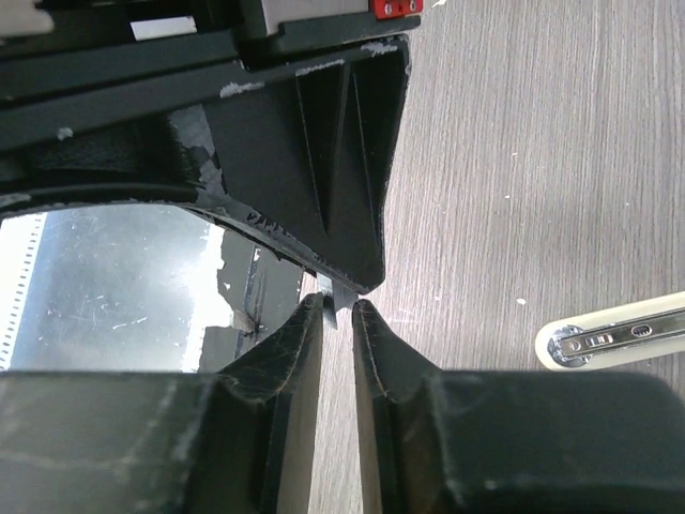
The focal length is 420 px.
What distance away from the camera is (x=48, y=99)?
0.171 ft

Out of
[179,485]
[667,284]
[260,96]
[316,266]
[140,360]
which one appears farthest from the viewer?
[140,360]

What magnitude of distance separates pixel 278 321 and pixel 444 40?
0.296 meters

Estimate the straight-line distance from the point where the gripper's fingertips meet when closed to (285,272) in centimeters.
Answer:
25.8

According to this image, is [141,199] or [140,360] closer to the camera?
[141,199]

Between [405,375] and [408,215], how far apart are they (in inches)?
11.21

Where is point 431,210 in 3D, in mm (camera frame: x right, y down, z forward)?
(73, -38, 347)

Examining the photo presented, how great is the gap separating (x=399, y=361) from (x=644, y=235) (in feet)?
0.884

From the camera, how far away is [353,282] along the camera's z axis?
0.445ft

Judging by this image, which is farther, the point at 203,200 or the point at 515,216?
the point at 515,216

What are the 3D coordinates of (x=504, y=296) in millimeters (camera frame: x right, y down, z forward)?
(119, 29, 310)

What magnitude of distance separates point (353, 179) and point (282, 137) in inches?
1.21

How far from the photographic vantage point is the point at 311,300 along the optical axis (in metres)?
0.140

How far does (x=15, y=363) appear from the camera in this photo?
0.573 meters

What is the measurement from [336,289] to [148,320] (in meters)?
0.399

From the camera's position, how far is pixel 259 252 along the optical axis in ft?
1.379

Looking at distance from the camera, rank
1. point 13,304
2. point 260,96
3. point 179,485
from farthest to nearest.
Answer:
1. point 13,304
2. point 260,96
3. point 179,485

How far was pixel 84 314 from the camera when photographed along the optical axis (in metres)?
0.525

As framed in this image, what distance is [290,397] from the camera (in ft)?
0.214

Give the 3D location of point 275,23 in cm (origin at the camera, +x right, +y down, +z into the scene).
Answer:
(-1.1, -3.9, 6.9)

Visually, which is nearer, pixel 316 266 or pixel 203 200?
pixel 203 200

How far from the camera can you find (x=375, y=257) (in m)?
0.141

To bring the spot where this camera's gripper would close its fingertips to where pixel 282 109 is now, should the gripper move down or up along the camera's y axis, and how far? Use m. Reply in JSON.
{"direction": "up", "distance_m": 0.052}

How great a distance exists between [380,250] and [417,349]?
210mm

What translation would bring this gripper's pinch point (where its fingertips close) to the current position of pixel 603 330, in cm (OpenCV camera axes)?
(17.4, 3.1, 12.6)

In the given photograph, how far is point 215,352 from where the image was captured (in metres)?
0.419

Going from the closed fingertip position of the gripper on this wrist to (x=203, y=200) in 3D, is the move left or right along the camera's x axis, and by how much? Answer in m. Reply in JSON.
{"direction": "left", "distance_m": 0.023}
